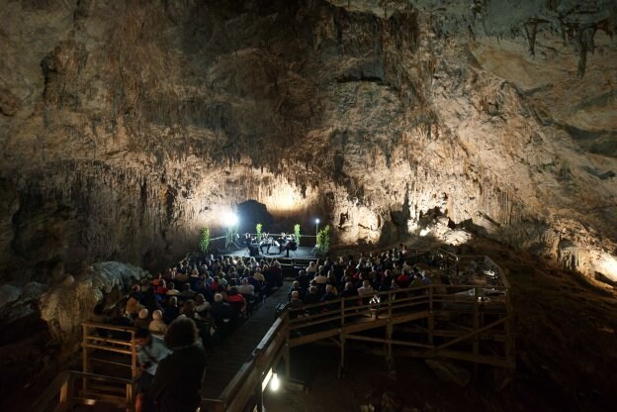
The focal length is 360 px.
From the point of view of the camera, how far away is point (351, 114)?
614 inches

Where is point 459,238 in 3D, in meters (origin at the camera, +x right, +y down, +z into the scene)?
(6.62, 1.41, 15.76)

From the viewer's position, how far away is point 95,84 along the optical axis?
11.6 meters

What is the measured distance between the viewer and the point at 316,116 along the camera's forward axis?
630 inches

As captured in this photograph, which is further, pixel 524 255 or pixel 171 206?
pixel 171 206

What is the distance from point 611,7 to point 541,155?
207 inches

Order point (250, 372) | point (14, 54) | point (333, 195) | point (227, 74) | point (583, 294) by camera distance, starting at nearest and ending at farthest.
1. point (250, 372)
2. point (14, 54)
3. point (583, 294)
4. point (227, 74)
5. point (333, 195)

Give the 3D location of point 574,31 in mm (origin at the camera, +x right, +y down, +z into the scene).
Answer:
(5325, -3488, 7172)

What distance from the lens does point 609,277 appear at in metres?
12.0

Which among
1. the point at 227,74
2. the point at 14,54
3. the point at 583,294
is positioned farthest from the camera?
the point at 227,74

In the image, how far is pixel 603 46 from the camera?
6996mm

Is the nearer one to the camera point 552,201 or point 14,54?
point 14,54

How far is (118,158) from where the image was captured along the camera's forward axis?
1501 cm

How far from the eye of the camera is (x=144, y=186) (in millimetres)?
16922

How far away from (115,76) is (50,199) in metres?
6.22

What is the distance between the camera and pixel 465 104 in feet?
40.1

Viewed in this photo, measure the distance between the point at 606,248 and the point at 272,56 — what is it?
43.2 feet

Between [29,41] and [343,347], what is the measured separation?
10.8 meters

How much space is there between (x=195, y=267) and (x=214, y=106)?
8.00 metres

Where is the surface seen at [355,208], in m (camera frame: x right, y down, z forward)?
(2.61, 0.14, 19.92)

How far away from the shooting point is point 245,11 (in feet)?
39.4

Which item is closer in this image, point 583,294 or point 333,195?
point 583,294

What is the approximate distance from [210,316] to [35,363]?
507cm
